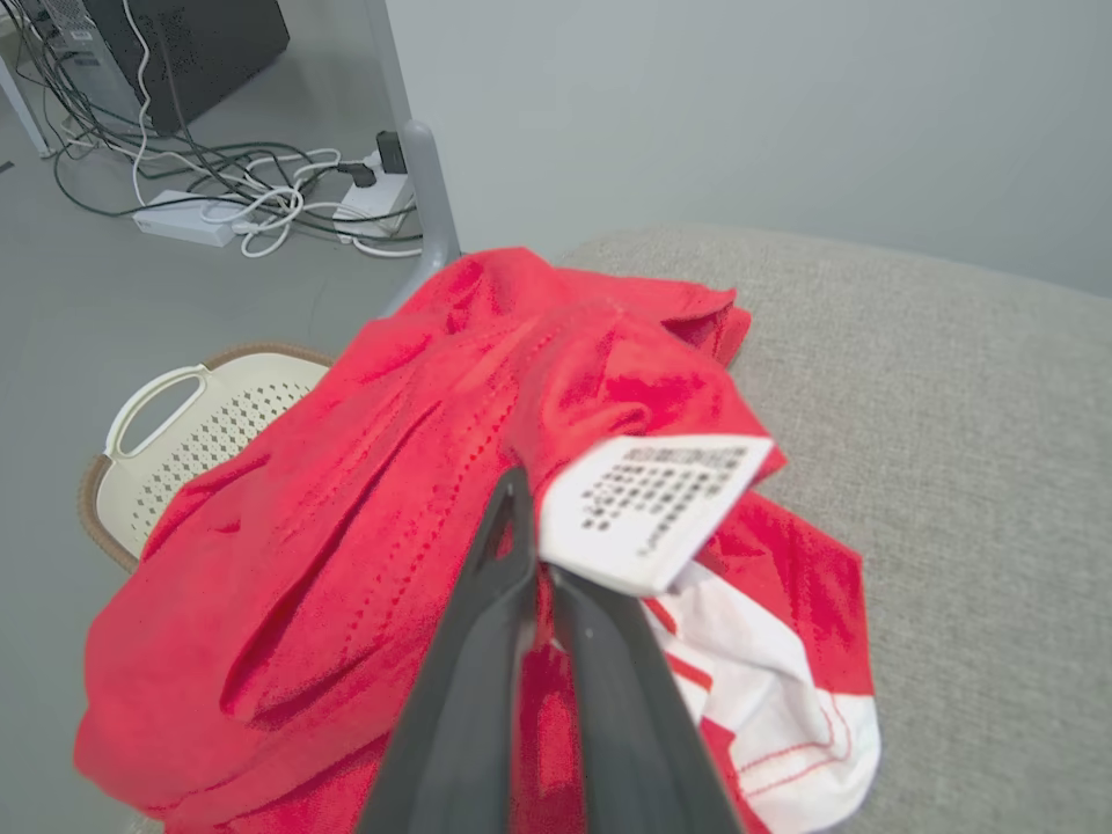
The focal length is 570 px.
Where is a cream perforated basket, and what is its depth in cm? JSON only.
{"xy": [260, 378], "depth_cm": 57.2}
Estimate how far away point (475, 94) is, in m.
0.571
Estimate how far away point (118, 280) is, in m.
0.892
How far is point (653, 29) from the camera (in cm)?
46.1
